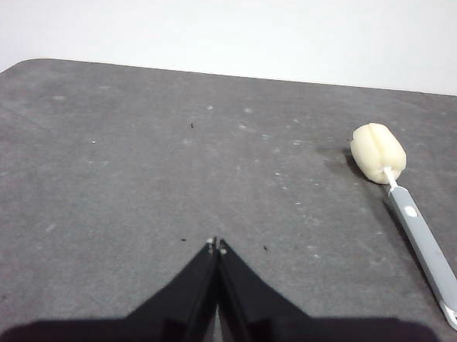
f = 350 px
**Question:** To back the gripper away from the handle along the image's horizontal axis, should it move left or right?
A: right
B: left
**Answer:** B: left

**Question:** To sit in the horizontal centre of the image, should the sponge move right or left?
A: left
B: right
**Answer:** A: left

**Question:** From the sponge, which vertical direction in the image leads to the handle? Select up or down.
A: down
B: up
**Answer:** A: down

